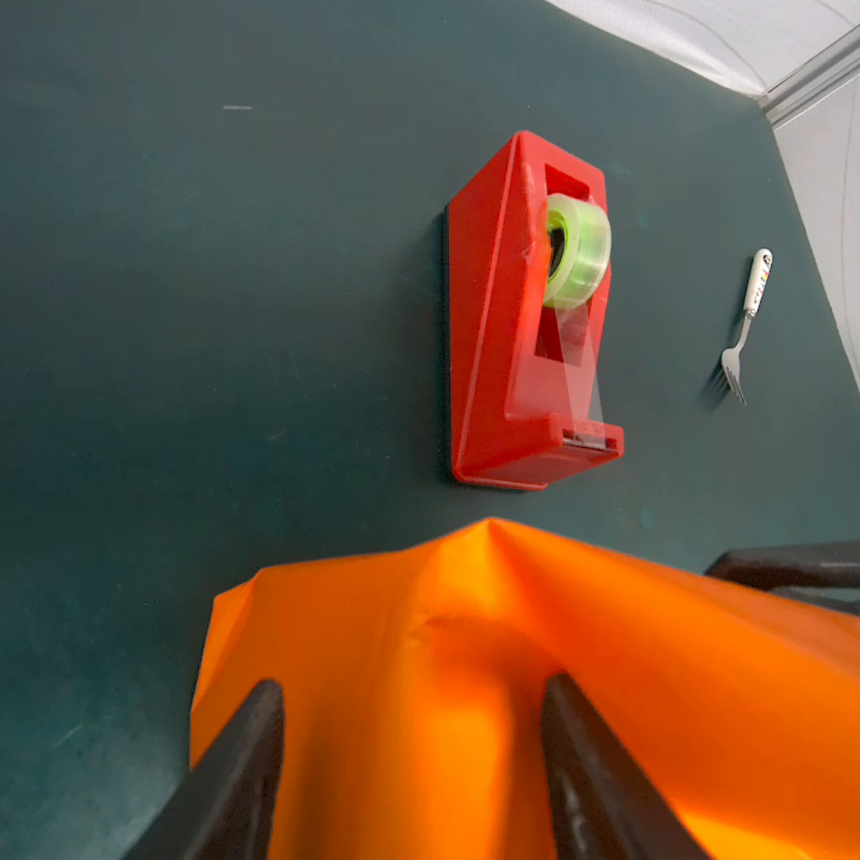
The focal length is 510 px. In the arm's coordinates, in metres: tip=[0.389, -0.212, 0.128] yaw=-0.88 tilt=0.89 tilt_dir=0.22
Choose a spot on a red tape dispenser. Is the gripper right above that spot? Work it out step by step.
Red tape dispenser: at (528, 217)
Spot straight below the gripper: (325, 686)
Gap right in the picture ≈ 0.092 m
Gap up in the picture ≈ 0.172 m
Picture right, in the arm's axes = (cos(yaw), sin(yaw)) = (cos(-0.88), sin(-0.88)) = (0.637, -0.771)
Picture up, in the arm's axes = (-sin(yaw), cos(yaw)) = (0.771, 0.637)
Move = gap right * picture right + gap up * picture up = 0.092 * (0.637, -0.771) + 0.172 * (0.771, 0.637) = (0.191, 0.039) m
Goal = tip + move = (0.389, -0.212) + (0.191, 0.039) = (0.580, -0.173) m
Length of the move = sqrt(0.191^2 + 0.039^2) = 0.195 m
Lined up (within 0.02 m)? 0.195 >= 0.02, so no
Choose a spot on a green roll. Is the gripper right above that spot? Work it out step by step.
Green roll: at (579, 230)
Spot straight below the gripper: (325, 686)
Gap right in the picture ≈ 0.106 m
Gap up in the picture ≈ 0.161 m
Picture right, in the arm's axes = (cos(yaw), sin(yaw)) = (cos(-0.88), sin(-0.88)) = (0.637, -0.771)
Picture up, in the arm's axes = (-sin(yaw), cos(yaw)) = (0.771, 0.637)
Move = gap right * picture right + gap up * picture up = 0.106 * (0.637, -0.771) + 0.161 * (0.771, 0.637) = (0.192, 0.021) m
Goal = tip + move = (0.389, -0.212) + (0.192, 0.021) = (0.581, -0.191) m
Length of the move = sqrt(0.192^2 + 0.021^2) = 0.193 m
Lined up (within 0.02 m)? 0.193 >= 0.02, so no
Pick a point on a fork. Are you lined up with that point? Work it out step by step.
Fork: at (731, 363)
Spot straight below the gripper: (325, 686)
Gap right in the picture ≈ 0.357 m
Gap up in the picture ≈ 0.182 m
Picture right, in the arm's axes = (cos(yaw), sin(yaw)) = (cos(-0.88), sin(-0.88)) = (0.637, -0.771)
Picture up, in the arm's axes = (-sin(yaw), cos(yaw)) = (0.771, 0.637)
Move = gap right * picture right + gap up * picture up = 0.357 * (0.637, -0.771) + 0.182 * (0.771, 0.637) = (0.368, -0.159) m
Goal = tip + move = (0.389, -0.212) + (0.368, -0.159) = (0.757, -0.371) m
Length of the move = sqrt(0.368^2 + (-0.159)^2) = 0.401 m
Lined up (within 0.02 m)? 0.401 >= 0.02, so no
